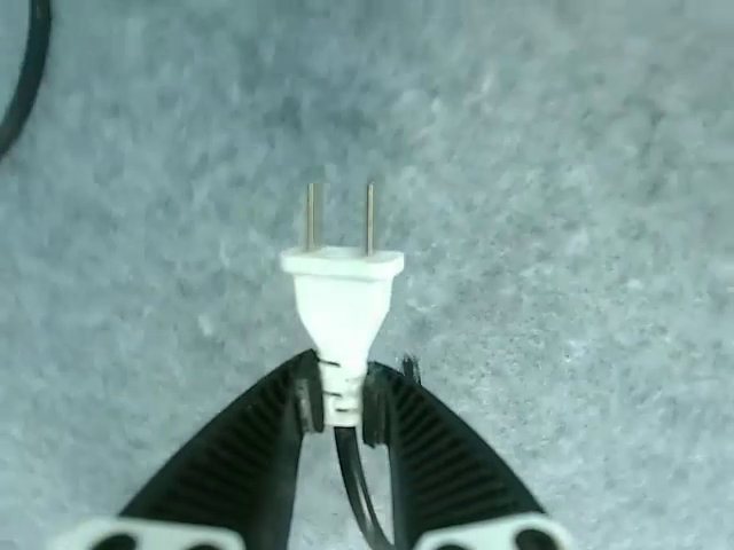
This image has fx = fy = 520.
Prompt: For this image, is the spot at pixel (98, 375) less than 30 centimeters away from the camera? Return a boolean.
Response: true

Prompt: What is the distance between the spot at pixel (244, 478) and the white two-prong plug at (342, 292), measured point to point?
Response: 4.0 centimeters

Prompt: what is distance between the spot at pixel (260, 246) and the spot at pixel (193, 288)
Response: 2.8 centimeters

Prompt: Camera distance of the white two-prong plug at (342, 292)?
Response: 10.8 centimeters

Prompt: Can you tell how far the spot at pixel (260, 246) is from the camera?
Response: 16.5 centimeters

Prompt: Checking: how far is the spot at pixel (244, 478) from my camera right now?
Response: 8.7 centimeters

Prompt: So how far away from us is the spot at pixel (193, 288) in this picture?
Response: 17.2 centimeters

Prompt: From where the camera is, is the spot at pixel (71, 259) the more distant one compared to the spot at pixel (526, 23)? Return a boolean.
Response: true

